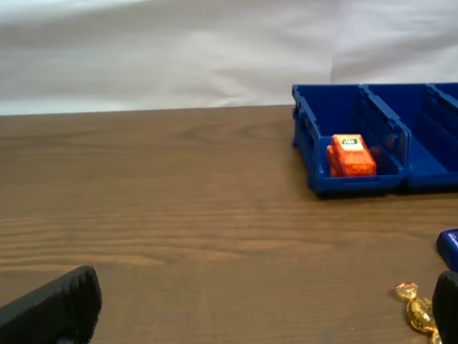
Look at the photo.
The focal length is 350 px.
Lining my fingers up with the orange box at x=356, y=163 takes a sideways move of 8.9 cm to the right.
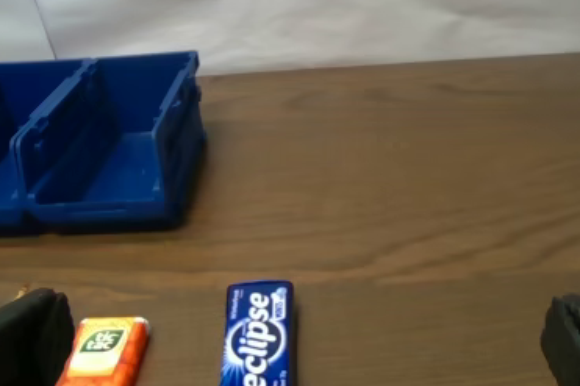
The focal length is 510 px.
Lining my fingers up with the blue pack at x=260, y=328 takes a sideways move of 2.9 cm to the left.
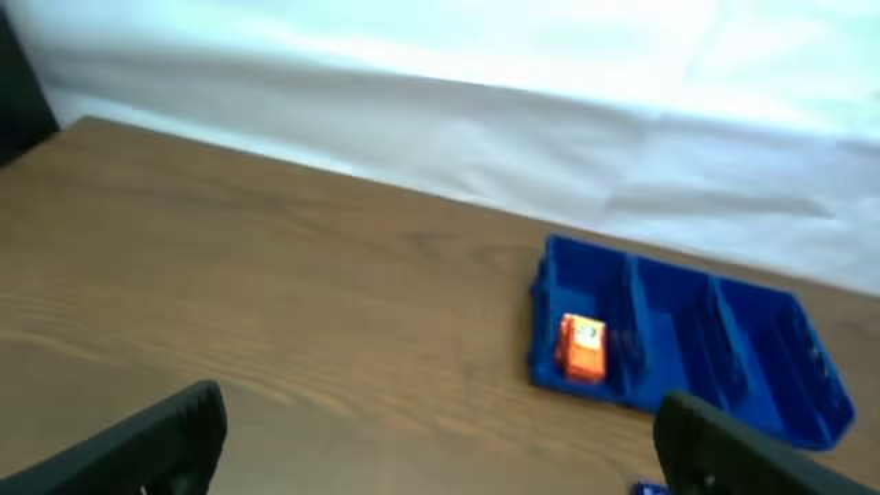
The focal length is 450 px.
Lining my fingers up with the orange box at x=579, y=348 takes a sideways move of 13.3 cm to the right.
